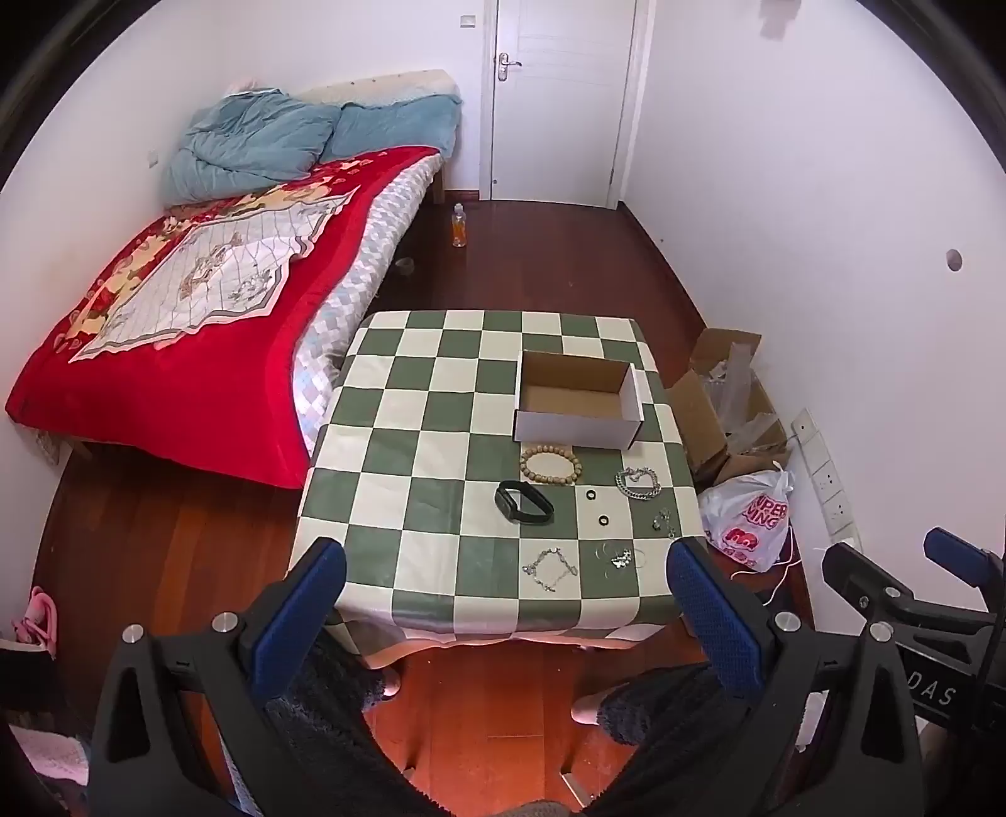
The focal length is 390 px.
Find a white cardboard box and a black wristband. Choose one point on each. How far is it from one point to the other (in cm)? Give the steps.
White cardboard box: at (567, 401), depth ≈ 62.6 cm
Black wristband: at (508, 506), depth ≈ 47.9 cm
Gap in the image plane ≈ 17.2 cm
Depth gap = 62.6 − 47.9 = 14.7 cm
Straight-line distance = √(gap in the image plane² + depth gap²) = √(17.2² + 14.7²) = 22.6 cm
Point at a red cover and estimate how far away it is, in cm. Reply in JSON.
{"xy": [207, 401], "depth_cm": 61.5}
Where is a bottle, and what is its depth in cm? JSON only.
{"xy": [459, 225], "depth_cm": 175.3}
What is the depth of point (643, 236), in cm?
197.5
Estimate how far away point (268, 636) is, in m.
0.065
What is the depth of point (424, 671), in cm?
72.6
